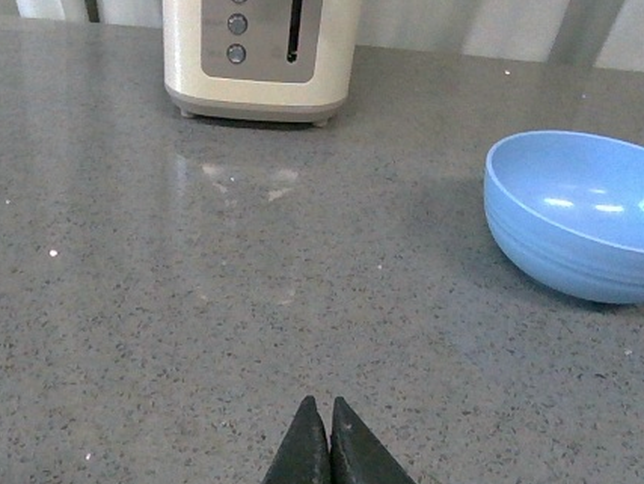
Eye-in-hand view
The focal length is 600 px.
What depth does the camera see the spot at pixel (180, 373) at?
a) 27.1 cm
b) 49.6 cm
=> a) 27.1 cm
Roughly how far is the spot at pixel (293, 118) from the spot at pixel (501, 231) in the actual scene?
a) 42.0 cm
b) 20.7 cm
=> b) 20.7 cm
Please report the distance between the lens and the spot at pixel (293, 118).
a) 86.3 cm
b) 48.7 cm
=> b) 48.7 cm
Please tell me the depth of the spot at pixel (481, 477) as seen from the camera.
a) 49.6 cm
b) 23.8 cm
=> b) 23.8 cm
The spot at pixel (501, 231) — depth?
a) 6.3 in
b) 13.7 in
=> b) 13.7 in
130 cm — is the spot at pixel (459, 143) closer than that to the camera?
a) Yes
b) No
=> a) Yes
